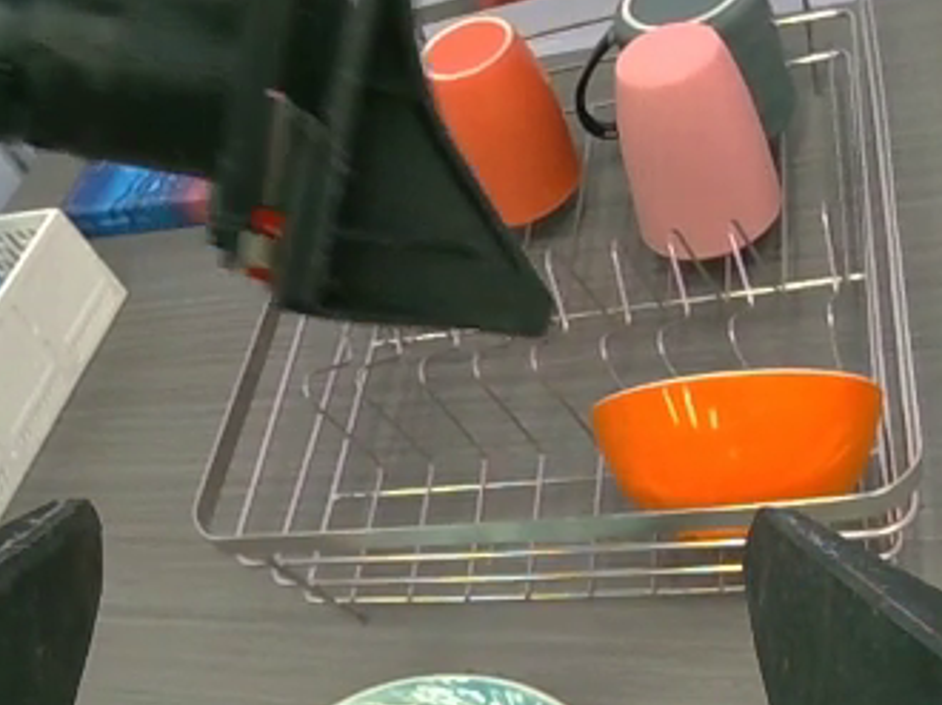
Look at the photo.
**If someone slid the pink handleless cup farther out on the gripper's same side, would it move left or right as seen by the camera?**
right

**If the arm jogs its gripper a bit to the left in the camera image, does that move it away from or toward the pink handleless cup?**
away from

